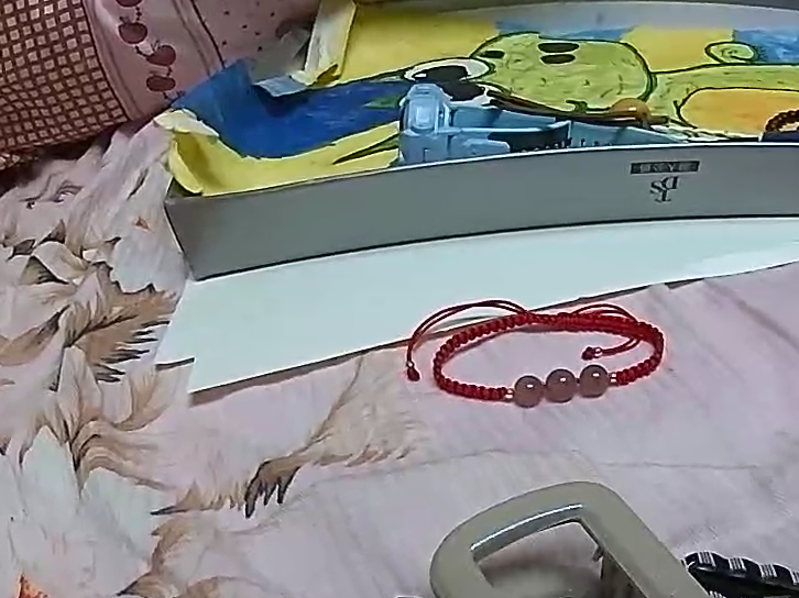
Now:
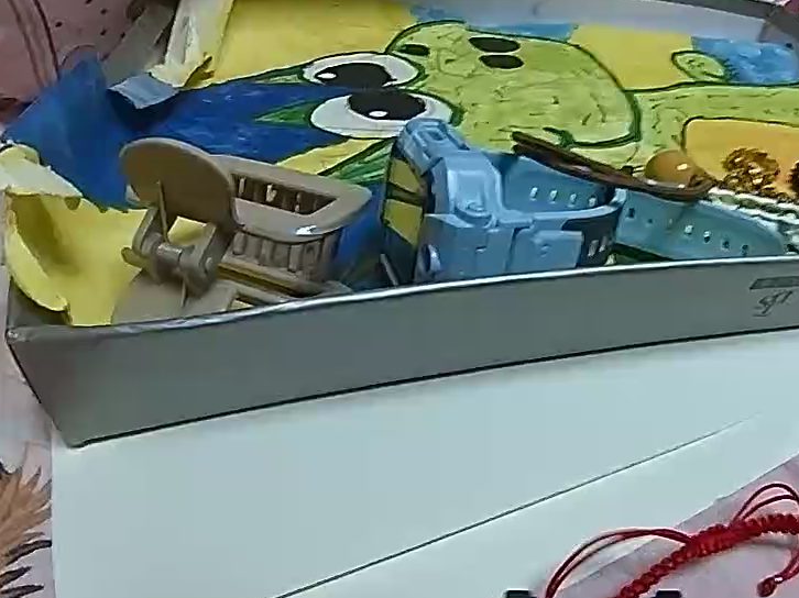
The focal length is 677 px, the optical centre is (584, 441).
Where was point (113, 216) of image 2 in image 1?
[250, 161]
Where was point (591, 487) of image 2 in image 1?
[489, 294]
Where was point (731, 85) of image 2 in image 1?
[754, 64]
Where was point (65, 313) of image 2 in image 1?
[200, 193]
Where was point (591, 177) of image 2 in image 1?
[535, 114]
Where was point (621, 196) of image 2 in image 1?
[568, 126]
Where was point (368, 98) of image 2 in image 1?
[444, 88]
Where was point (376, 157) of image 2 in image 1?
hidden
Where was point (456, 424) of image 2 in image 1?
[421, 263]
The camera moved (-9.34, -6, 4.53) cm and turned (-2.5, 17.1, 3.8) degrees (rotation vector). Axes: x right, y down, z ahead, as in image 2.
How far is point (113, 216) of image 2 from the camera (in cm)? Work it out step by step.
In image 1: (250, 161)
Lens distortion: too large to triangulate
Depth by eye ≈ 15.4 cm
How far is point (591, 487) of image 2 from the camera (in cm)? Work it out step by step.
In image 1: (489, 294)
Lens distortion: small
Without the rotation = (489, 294) rotated by (2.5, -17.1, -3.8) degrees = (253, 261)
Parallax in x = 253 − 591 = -338 px
Pixels from centre = 253 − 584 = -331 px
Depth = (focal length × move right − pixels from centre × move ahead) ÷ parallax = (677 × (-9.34) − (-331) × 4.53) ÷ (-338) = (-6323.18 − (-1499.43)) ÷ (-338) = -4823.75 ÷ (-338) = 14.3 cm
